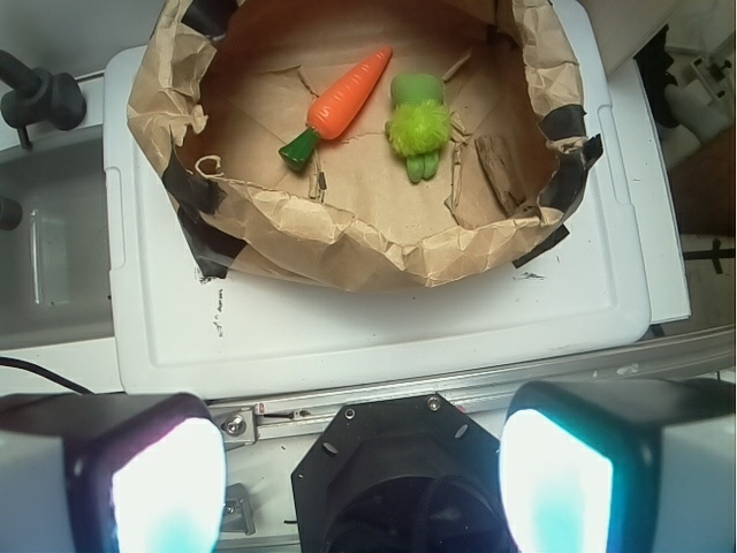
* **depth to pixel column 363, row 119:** 30.9 cm
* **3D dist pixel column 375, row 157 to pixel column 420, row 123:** 4.4 cm
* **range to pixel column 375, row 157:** 30.6 cm
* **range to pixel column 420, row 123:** 28.3 cm
